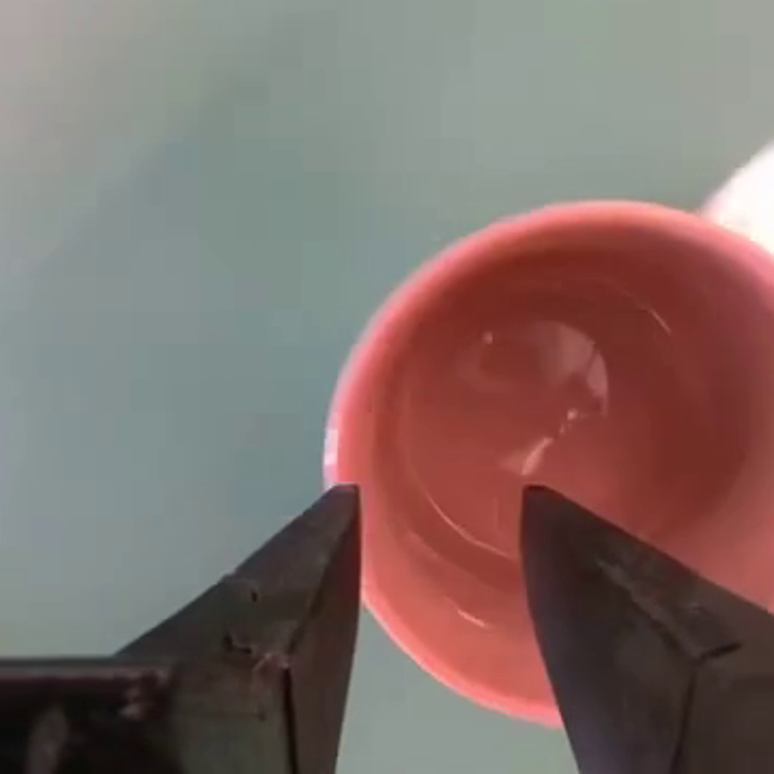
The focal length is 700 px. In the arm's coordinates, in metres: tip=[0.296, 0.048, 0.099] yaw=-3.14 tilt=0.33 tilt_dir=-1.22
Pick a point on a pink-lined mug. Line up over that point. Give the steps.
Pink-lined mug: pixel (613, 357)
Where the gripper would land: (450, 452)
Offset right in the image ≈ 0.043 m
Offset up in the image ≈ 0.025 m
Image right, in the arm's axes = (cos(yaw), sin(yaw)) = (cos(-3.14), sin(-3.14)) = (-1.000, -0.002)
Image up, in the arm's axes = (-sin(yaw), cos(yaw)) = (0.002, -1.000)
Move = offset right · image right + offset up · image up = 0.043 · (-1.000, -0.002) + 0.025 · (0.002, -1.000) = (-0.043, -0.025) m
New position = tip + move = (0.296, 0.048) + (-0.043, -0.025) = (0.253, 0.023) m
Length of the move = √((-0.043)² + (-0.025)²) = 0.050 m
Lined up before the move (within 0.02 m)? 0.050 ≥ 0.02, so no
